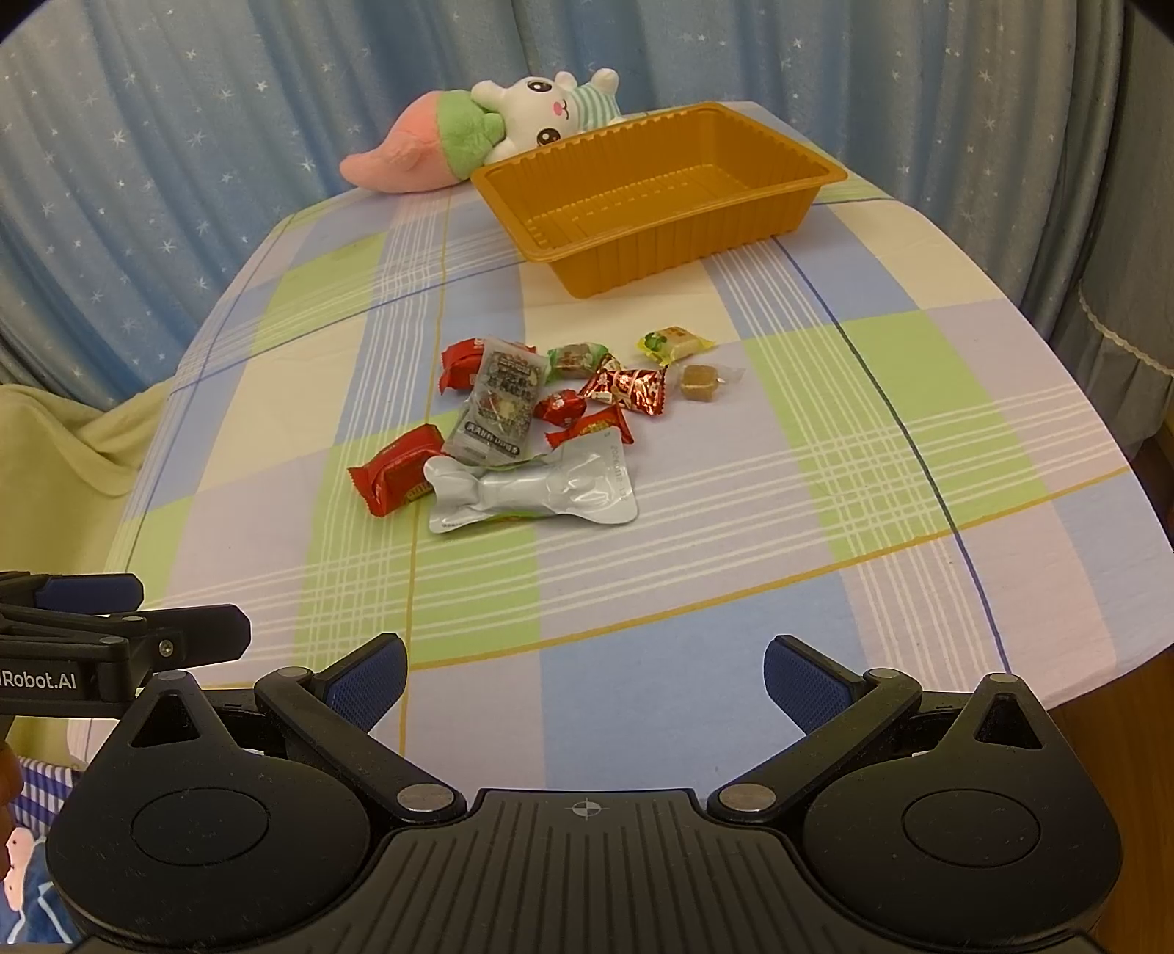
Once the photo is flipped left to right, which side of the frame holds the red packet located at (392, 478), right or left? right
If the red packet located at (392, 478) slid sideways at a constant speed, which way, right or left, would get it out of the photo later? right
